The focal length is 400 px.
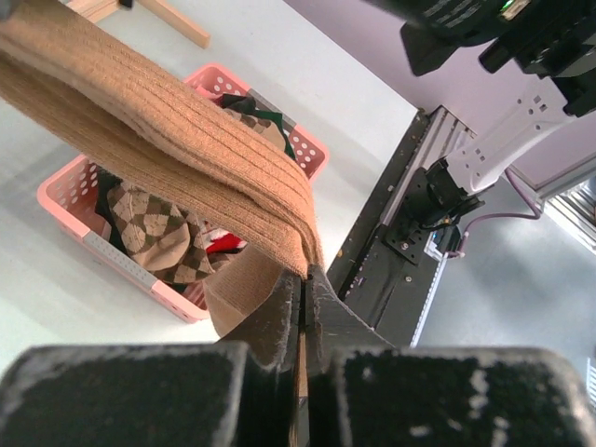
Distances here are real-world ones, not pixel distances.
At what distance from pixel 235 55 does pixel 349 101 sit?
225mm

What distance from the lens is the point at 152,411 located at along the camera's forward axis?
3.1cm

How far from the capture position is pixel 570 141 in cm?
78.2

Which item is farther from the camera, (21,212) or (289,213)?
(21,212)

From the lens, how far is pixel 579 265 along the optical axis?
0.829 metres

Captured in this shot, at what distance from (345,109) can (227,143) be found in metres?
0.664

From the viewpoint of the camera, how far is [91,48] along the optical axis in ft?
0.302

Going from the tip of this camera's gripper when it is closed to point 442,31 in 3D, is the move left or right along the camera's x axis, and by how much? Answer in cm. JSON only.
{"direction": "right", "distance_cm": 4.7}

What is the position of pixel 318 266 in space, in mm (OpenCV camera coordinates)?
(7, 15, 136)

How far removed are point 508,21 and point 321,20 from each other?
31.21 inches

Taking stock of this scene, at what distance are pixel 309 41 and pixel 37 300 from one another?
64.2cm

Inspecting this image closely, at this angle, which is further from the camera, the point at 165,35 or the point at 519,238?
the point at 519,238

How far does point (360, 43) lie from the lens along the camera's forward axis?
845 millimetres

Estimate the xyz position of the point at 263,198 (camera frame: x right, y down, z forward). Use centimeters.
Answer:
(-1.1, -0.8, 12.4)

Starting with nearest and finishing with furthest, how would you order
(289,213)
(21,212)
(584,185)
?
(289,213)
(21,212)
(584,185)

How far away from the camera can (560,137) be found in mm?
786

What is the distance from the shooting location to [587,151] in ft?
2.558

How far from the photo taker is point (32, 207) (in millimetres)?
455

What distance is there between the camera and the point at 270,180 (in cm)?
12.5

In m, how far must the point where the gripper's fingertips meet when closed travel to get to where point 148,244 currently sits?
0.301

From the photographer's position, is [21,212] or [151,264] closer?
[151,264]

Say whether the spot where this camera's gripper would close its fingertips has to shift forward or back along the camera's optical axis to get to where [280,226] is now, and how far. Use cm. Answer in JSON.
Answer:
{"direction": "back", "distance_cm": 2.0}

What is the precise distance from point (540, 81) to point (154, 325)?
0.486 metres

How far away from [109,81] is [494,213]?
820 mm

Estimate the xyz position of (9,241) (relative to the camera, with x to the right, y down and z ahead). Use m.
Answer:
(-0.308, 0.019, 0.431)

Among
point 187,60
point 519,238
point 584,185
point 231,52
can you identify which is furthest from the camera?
point 584,185

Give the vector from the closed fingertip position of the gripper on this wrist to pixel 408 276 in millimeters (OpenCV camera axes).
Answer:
(171, 64, 473)
